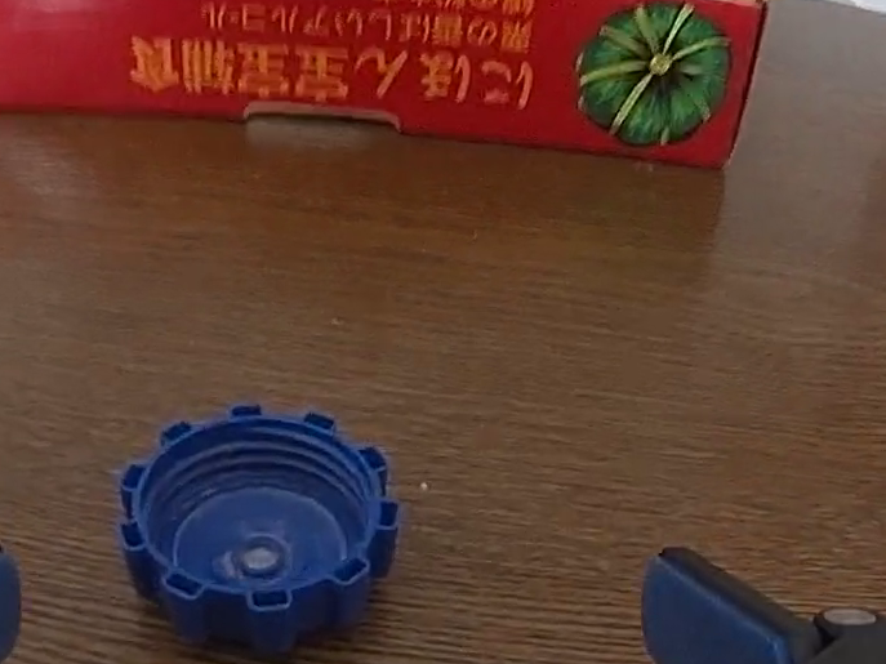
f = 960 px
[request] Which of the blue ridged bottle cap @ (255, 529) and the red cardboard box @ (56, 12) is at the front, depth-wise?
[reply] The blue ridged bottle cap is closest.
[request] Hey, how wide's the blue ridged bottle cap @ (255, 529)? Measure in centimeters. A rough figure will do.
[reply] 5 cm wide.
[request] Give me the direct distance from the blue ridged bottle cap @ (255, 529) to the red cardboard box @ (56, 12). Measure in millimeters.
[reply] About 242 mm, straight-line.
